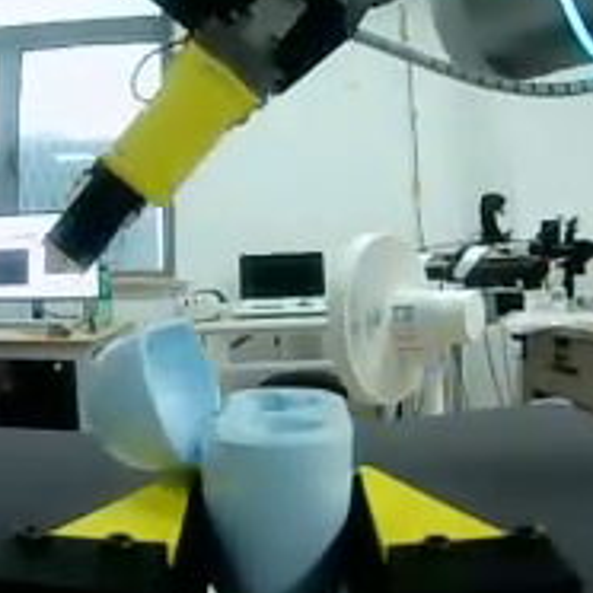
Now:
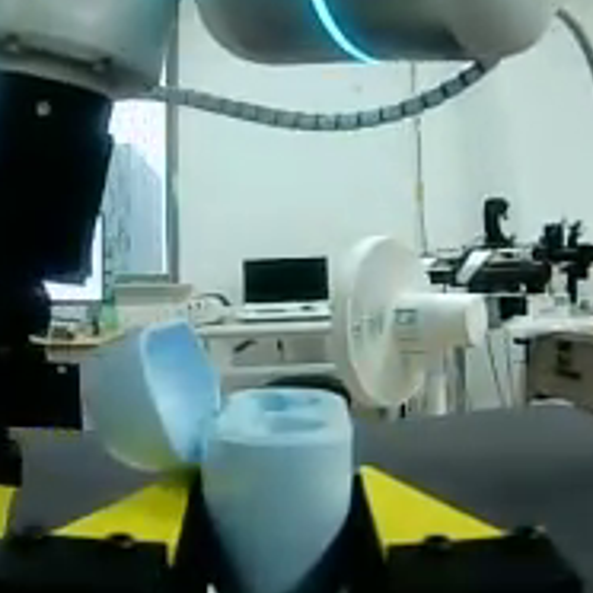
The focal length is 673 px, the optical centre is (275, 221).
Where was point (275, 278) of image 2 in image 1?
[271, 274]
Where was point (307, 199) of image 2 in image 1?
[304, 194]
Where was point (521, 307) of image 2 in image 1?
[518, 303]
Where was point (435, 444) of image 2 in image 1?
[434, 443]
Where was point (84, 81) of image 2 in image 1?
moved
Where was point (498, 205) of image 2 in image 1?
[495, 201]
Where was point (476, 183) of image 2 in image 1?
[473, 178]
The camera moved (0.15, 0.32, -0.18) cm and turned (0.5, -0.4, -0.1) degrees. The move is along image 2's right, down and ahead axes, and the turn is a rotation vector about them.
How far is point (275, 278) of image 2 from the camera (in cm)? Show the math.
Same point in image 1: (271, 274)
Lens distortion: small
With the camera's turn undone = (271, 274) rotated by (-0.5, 0.4, 0.1) degrees = (276, 280)
Disparity in y = 280 − 278 = 2 px, too small to triangulate
Estimated depth ≈ 225.0 cm
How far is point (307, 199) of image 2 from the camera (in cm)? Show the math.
Same point in image 1: (304, 194)
Lens distortion: small
With the camera's turn undone = (304, 194) rotated by (-0.5, 0.4, 0.1) degrees = (309, 200)
Disparity in x = 309 − 307 = 2 px, too small to triangulate
Estimated depth ≈ 282.8 cm
